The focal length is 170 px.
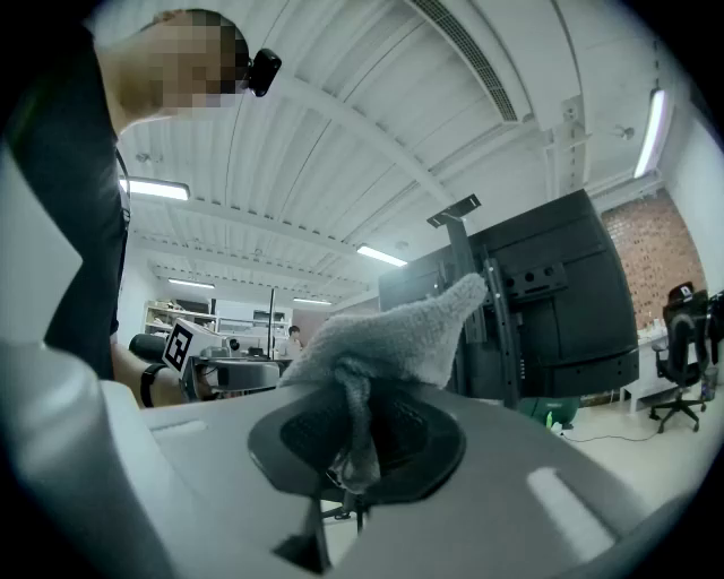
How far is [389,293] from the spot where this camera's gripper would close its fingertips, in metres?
0.97

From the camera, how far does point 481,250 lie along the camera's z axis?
624mm

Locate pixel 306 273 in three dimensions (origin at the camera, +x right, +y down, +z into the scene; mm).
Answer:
(-1375, -380, 3978)

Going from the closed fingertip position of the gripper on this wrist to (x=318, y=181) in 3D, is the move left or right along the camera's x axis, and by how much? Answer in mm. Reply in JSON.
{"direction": "left", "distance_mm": 491}

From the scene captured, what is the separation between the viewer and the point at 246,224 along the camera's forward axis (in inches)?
77.23

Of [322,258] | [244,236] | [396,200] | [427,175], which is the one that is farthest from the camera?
[322,258]

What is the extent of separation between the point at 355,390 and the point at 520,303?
2.164 ft

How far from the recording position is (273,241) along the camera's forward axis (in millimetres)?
2671

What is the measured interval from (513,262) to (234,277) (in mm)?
5334

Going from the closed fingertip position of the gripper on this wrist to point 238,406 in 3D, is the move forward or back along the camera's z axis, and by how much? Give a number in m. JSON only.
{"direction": "back", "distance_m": 0.055}

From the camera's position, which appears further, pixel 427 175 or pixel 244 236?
pixel 244 236

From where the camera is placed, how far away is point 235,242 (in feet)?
8.40

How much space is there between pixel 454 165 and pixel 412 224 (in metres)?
1.04

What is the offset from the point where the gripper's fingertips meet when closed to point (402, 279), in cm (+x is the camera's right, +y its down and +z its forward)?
(24.2, -10.7, 90.2)

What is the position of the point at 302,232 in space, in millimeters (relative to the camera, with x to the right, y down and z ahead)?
(-922, -862, 2449)

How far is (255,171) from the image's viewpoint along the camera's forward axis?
56.18 inches

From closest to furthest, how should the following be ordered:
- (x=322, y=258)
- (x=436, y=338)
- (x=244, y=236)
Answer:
(x=436, y=338) < (x=244, y=236) < (x=322, y=258)

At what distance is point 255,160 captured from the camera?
1299mm

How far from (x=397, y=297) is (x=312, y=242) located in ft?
6.55

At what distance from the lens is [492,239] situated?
2.033 feet

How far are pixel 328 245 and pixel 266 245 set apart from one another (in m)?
1.17

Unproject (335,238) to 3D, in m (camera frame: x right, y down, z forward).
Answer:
(-0.460, -0.845, 2.746)

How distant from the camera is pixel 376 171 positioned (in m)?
1.60

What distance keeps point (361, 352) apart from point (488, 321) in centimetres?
66.8

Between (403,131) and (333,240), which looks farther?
(333,240)

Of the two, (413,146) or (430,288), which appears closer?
(430,288)

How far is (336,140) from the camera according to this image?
1256 millimetres
